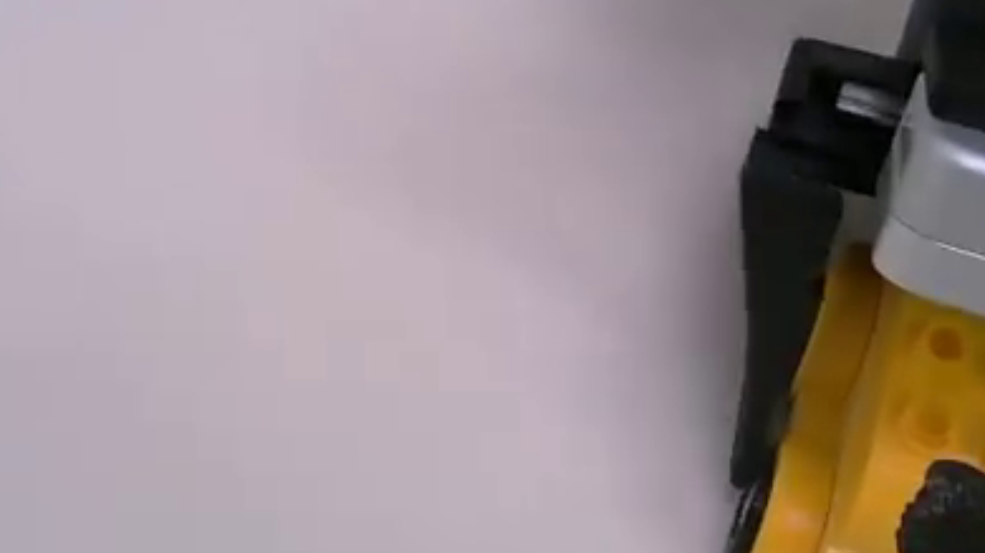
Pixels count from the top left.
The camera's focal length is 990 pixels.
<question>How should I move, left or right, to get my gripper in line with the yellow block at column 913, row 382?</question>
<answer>Right</answer>
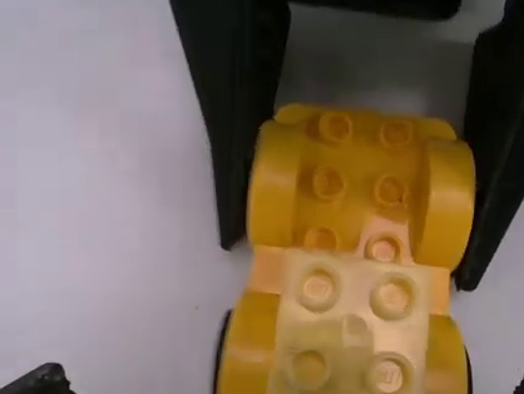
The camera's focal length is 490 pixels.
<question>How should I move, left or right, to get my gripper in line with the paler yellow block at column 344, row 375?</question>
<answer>Right</answer>
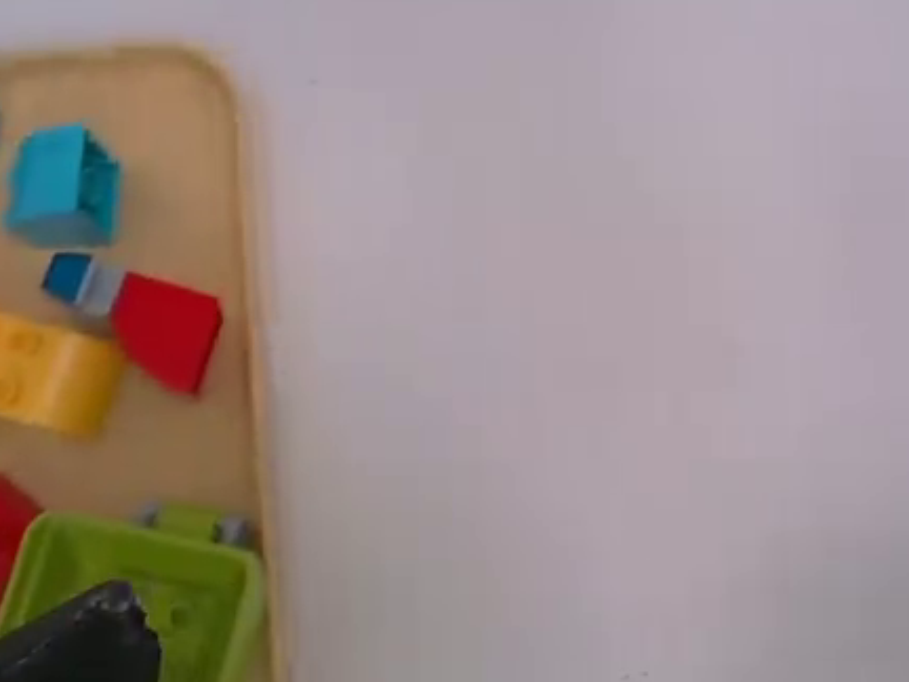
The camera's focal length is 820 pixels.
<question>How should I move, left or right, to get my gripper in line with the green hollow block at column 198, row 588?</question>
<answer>Left</answer>
